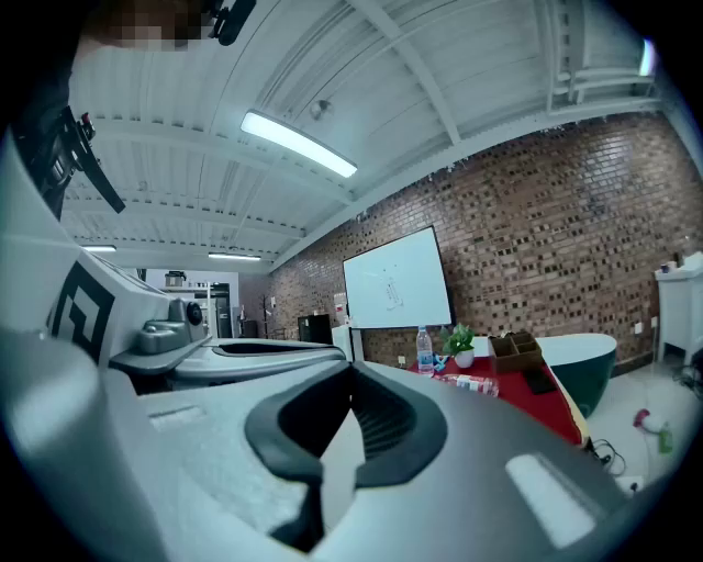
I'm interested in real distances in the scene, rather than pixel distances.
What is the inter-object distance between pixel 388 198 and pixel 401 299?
1.39 meters

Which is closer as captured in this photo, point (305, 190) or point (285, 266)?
point (305, 190)

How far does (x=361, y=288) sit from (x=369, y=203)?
128.4 cm

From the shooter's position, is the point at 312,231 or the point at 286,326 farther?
the point at 286,326

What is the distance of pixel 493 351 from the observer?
1.694 feet

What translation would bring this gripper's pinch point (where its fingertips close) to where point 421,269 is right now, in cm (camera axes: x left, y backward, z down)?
(-64.8, -137.4, -14.7)

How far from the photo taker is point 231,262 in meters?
4.00

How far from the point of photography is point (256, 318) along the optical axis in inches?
235.20

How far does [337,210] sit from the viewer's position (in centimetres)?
284.3

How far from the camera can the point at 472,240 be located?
1.41 m

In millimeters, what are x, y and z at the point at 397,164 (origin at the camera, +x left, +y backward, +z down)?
(-634, -2045, -1644)

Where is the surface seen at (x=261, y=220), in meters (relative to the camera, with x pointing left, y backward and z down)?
(1.774, -2.929, -1.170)

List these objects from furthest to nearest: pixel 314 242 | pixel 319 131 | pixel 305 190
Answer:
pixel 314 242, pixel 305 190, pixel 319 131

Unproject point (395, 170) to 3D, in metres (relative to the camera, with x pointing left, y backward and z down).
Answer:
(-0.631, -2.118, -1.580)

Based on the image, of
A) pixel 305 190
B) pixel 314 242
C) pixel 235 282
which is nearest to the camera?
pixel 305 190

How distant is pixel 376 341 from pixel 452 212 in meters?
1.83

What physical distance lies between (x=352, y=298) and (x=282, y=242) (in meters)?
2.83

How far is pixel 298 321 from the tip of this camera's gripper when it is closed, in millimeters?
2857

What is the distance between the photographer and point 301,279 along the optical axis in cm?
349.6

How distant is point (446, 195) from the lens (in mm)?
1580

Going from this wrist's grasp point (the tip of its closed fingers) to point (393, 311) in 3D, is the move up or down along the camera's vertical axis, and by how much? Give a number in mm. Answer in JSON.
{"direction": "down", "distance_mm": 271}

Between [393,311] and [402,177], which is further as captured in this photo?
[402,177]

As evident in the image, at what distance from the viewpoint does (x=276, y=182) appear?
207.9 cm

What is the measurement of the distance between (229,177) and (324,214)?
1752mm

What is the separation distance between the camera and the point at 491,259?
50.60 inches

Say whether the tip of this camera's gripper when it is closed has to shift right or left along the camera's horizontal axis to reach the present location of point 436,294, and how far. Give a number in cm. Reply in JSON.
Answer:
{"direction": "right", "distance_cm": 74.9}

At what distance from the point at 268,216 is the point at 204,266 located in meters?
2.50
